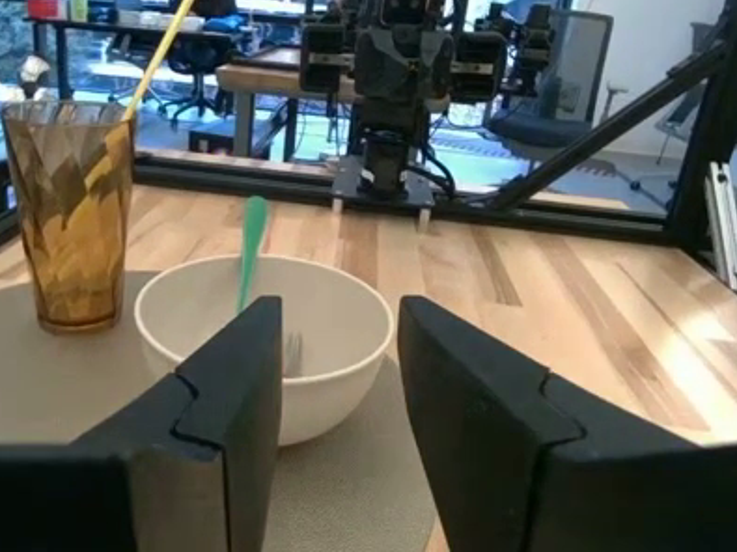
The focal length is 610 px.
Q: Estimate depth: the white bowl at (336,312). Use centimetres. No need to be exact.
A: 40 centimetres
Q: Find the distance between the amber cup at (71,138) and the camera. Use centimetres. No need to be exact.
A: 39 centimetres
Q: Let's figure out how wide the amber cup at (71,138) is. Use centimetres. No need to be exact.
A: 7 centimetres
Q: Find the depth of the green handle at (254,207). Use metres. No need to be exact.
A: 0.44 metres
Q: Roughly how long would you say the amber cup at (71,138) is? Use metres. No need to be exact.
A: 0.17 metres
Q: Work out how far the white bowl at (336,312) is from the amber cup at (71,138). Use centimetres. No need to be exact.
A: 21 centimetres
